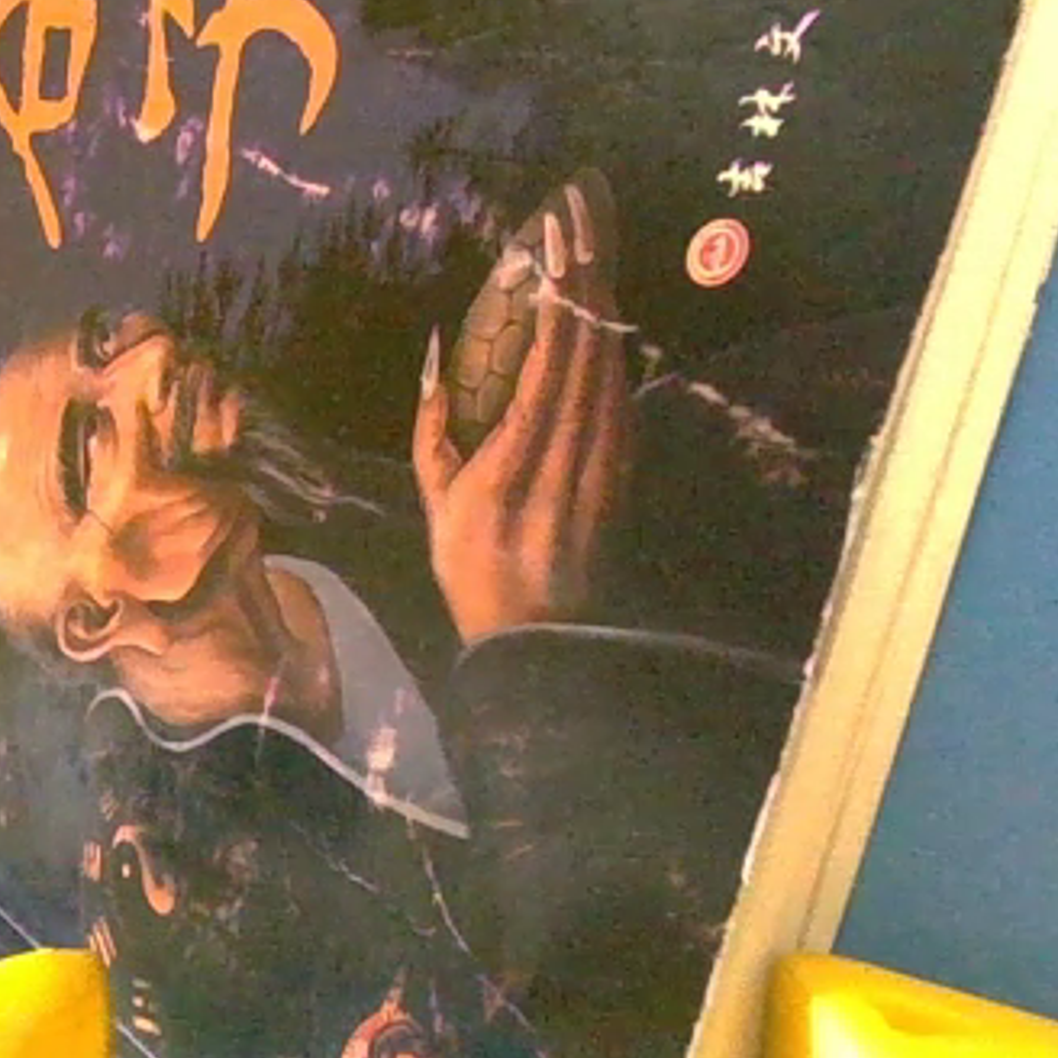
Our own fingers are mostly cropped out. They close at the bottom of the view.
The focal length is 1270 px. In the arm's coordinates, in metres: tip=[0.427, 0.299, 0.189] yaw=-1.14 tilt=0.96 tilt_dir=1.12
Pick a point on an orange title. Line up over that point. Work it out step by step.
Orange title: at (53, 56)
Going straight down, the gripper lands at: (489, 1004)
Offset right in the image ≈ -0.059 m
Offset up in the image ≈ 0.105 m
Image right, in the arm's axes = (cos(yaw), sin(yaw)) = (cos(-1.14), sin(-1.14)) = (0.418, -0.909)
Image up, in the arm's axes = (-sin(yaw), cos(yaw)) = (0.909, 0.418)
Move = offset right × image right + offset up × image up = -0.059 × (0.418, -0.909) + 0.105 × (0.909, 0.418) = (0.071, 0.098) m
Goal = tip + move = (0.427, 0.299) + (0.071, 0.098) = (0.498, 0.397) m
Length of the move = √(0.071² + 0.098²) = 0.121 m
Lined up before the move (within 0.02 m)? 0.121 ≥ 0.02, so no
